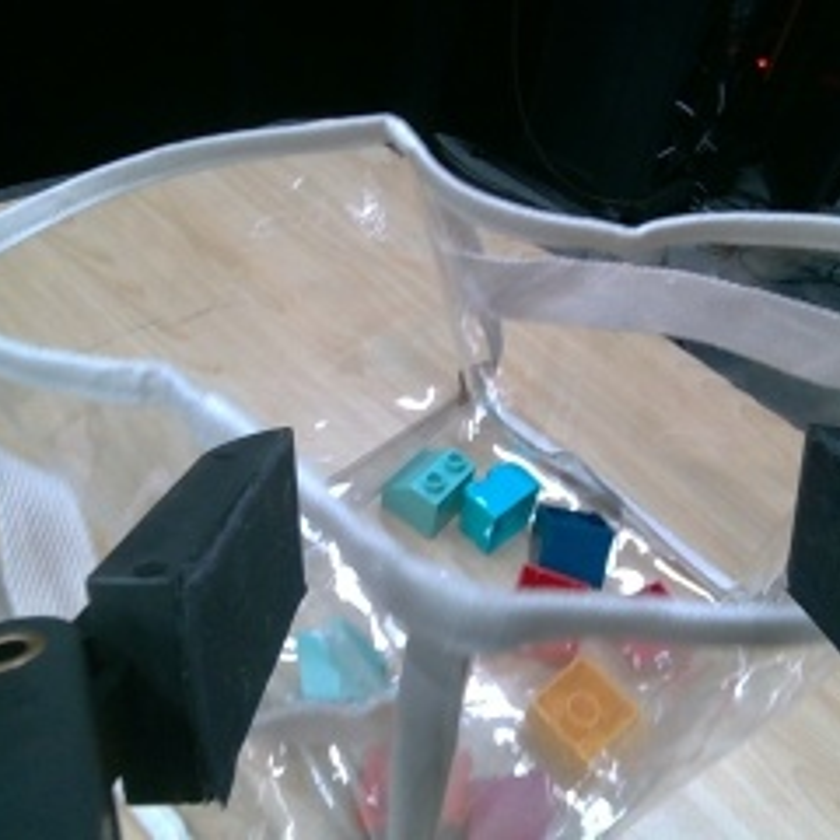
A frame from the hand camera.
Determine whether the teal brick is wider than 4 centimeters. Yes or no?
no

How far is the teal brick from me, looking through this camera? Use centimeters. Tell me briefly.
That's 34.6 centimeters.

